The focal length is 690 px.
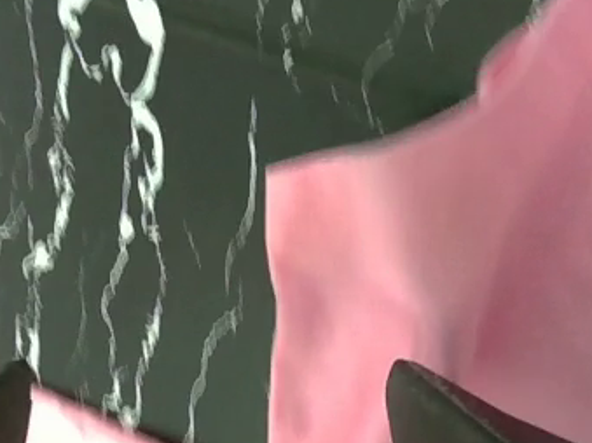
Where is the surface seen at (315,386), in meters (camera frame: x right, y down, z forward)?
(0.005, 0.041, 0.168)

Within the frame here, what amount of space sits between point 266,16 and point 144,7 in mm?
56

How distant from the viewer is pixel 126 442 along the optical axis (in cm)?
23.1

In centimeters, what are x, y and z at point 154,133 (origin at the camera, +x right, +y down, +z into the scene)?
(-4.7, -2.9, 22.6)

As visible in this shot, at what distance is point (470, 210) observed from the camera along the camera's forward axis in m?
0.151

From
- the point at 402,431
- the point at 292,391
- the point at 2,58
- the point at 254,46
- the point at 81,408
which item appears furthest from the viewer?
the point at 2,58

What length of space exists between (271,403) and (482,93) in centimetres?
9.0

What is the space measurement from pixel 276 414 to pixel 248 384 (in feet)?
0.088

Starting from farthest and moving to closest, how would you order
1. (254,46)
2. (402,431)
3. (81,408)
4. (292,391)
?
(81,408), (254,46), (292,391), (402,431)

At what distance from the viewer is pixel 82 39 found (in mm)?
253

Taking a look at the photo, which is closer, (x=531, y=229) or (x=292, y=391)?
(x=531, y=229)

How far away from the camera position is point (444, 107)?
164mm

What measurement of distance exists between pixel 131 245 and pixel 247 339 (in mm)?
60

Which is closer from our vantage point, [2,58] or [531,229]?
[531,229]

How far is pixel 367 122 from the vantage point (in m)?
0.176

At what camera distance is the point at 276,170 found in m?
0.193

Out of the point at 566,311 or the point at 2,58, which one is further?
the point at 2,58

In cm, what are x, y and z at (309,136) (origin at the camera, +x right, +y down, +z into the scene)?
(0.3, -2.2, 18.7)

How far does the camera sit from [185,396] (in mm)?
213

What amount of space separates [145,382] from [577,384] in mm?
137

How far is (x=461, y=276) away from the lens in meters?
0.152

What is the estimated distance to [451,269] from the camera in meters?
0.152
